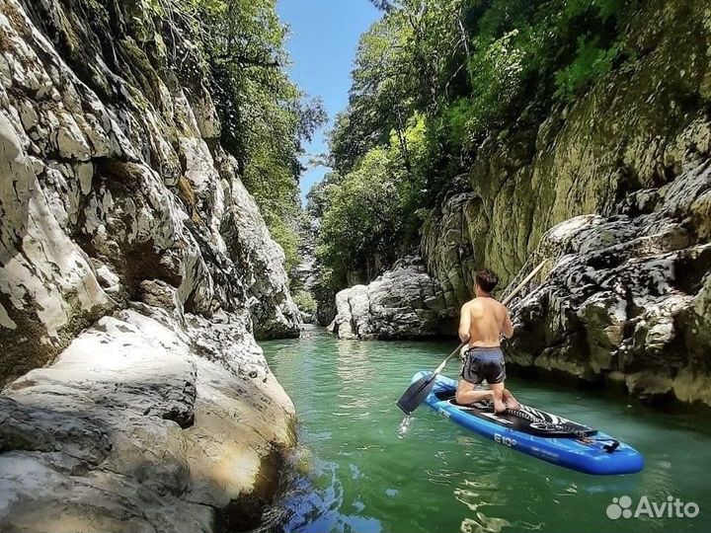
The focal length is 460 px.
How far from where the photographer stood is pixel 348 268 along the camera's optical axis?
26.0 meters

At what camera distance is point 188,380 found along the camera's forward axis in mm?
3289

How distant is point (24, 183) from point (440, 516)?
346cm

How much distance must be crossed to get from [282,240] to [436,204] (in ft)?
33.6

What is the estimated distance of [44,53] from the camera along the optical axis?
388cm

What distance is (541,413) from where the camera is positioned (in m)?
4.47

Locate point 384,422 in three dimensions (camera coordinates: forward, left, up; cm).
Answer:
(516, -33, -176)

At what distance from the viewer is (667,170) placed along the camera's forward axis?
658 cm

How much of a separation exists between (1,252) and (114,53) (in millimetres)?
4351

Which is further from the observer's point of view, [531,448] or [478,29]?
[478,29]

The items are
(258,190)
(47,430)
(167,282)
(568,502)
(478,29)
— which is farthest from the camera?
(258,190)

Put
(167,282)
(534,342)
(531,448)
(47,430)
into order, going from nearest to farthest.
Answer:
(47,430), (531,448), (167,282), (534,342)

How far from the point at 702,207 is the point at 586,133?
4.04 m

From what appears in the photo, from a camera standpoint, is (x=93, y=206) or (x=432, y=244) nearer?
(x=93, y=206)

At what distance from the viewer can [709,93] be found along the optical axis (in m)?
6.17

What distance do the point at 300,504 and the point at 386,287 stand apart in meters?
15.0

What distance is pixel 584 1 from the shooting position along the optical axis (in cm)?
898

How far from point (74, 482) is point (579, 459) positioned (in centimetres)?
326

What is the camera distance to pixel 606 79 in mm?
8352

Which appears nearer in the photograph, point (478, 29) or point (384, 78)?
point (478, 29)

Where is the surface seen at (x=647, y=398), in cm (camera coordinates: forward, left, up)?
(505, -321, -145)

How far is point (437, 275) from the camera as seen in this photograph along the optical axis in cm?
1661

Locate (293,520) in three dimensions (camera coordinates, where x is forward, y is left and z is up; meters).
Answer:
(2.74, 0.37, -1.52)
